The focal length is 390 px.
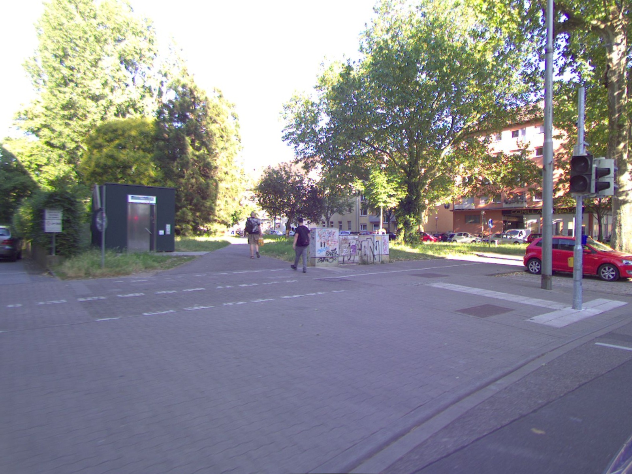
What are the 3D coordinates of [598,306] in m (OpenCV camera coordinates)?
(5.98, 1.41, 8.03)

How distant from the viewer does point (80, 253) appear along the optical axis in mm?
13465

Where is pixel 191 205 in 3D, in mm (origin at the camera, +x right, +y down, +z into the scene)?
(-10831, -2660, 34890)

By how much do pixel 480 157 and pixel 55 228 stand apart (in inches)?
1360

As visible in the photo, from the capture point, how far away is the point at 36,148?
60.2 meters

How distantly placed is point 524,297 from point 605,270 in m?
6.47

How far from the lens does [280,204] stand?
159 feet

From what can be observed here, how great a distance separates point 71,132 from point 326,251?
1749 inches

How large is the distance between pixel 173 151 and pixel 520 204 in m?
42.7

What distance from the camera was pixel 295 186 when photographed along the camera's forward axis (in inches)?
1759

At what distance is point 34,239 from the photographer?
45.2 ft

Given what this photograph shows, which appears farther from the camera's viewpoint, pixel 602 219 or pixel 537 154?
pixel 537 154

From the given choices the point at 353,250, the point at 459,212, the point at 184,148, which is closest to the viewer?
the point at 353,250

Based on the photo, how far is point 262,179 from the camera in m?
44.8

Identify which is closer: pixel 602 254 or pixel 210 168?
pixel 602 254

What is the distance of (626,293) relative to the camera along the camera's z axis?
9.79m

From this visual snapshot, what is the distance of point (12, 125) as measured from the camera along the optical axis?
61.5 metres

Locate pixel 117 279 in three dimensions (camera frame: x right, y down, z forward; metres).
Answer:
(-5.23, 1.07, 10.66)

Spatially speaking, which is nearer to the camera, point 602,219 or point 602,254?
point 602,254

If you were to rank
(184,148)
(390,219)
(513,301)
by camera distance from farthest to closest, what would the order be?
(390,219) → (184,148) → (513,301)

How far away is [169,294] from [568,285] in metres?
10.3

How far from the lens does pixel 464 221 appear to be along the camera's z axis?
2285 inches

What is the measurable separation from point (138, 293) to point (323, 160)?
1309 inches
